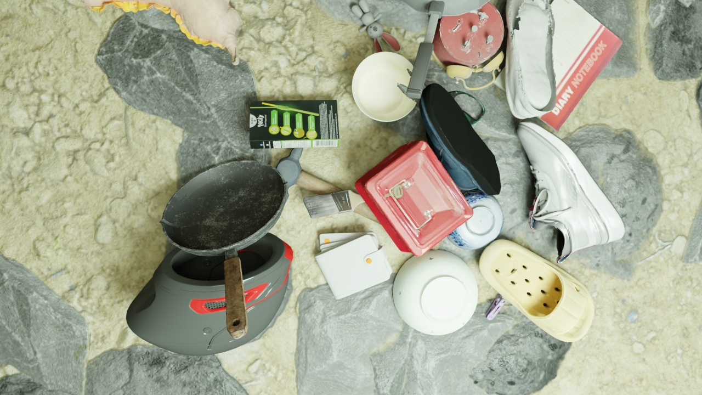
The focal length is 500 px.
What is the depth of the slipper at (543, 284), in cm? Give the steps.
Edges: (485, 247), (589, 328)
True span across the line of sight ≈ 23.2 cm
Span in pixels = sqrt((589 - 485)^2 + (328 - 247)^2) = 132 px
Distance = focal length * true span / span in pixels = 500 * 23.2 / 132 = 87.9 cm
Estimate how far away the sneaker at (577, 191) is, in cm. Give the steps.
Edges: (520, 122), (607, 243)
True span across the line of sight ≈ 26.3 cm
Span in pixels = sqrt((607 - 520)^2 + (243 - 122)^2) = 149 px
Distance = focal length * true span / span in pixels = 500 * 26.3 / 149 = 88.3 cm
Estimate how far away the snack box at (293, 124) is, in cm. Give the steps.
Edges: (248, 124), (338, 123)
True span across the line of sight ≈ 15.3 cm
Span in pixels = sqrt((338 - 248)^2 + (124 - 123)^2) = 90 px
Distance = focal length * true span / span in pixels = 500 * 15.3 / 90 = 85.0 cm
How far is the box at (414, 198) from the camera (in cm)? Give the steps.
Edges: (385, 157), (444, 238)
True span across the line of sight ≈ 16.6 cm
Span in pixels = sqrt((444 - 385)^2 + (238 - 157)^2) = 100 px
Distance = focal length * true span / span in pixels = 500 * 16.6 / 100 = 83.0 cm
